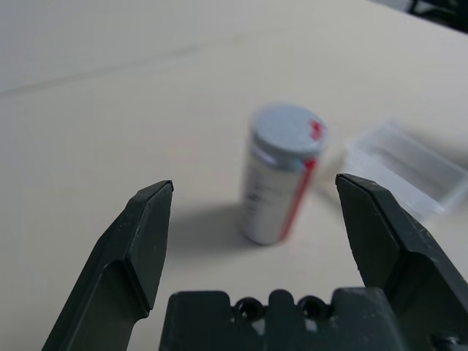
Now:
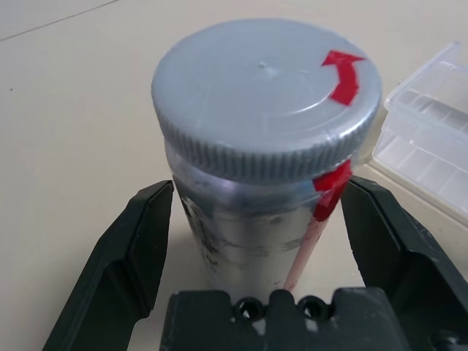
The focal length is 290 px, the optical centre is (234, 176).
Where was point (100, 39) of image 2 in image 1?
[160, 81]
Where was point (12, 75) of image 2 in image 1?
[102, 100]
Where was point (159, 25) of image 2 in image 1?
[201, 76]
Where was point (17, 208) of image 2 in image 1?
[117, 183]
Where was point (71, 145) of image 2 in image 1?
[146, 150]
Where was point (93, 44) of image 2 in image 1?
[155, 84]
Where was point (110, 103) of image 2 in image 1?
[170, 126]
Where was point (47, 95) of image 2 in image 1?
[127, 116]
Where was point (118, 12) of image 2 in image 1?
[171, 62]
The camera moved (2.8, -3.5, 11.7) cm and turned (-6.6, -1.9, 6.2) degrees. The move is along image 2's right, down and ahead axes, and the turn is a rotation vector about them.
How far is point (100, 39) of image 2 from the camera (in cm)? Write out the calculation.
Match in image 1: (160, 81)
Lens distortion: small
With the camera's turn undone = (160, 81) rotated by (6.6, 1.9, -6.2) degrees = (155, 52)
Parallax in x = 155 - 100 = 55 px
Pixels from centre = 155 - 234 = -79 px
Depth = (focal length * move right - pixels from centre * move ahead) / parallax = (290 * 2.8 - (-79) * 11.7) / 55 = (812 - (-924.3)) / 55 = 1736.3 / 55 = 31.6 cm
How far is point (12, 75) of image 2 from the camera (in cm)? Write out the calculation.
Match in image 1: (102, 100)
Lens distortion: small
With the camera's turn undone = (102, 100) rotated by (6.6, 1.9, -6.2) degrees = (100, 79)
Parallax in x = 100 - 12 = 88 px
Pixels from centre = 100 - 234 = -134 px
Depth = (focal length * move right - pixels from centre * move ahead) / parallax = (290 * 2.8 - (-134) * 11.7) / 88 = (812 - (-1567.8)) / 88 = 2379.8 / 88 = 27.0 cm
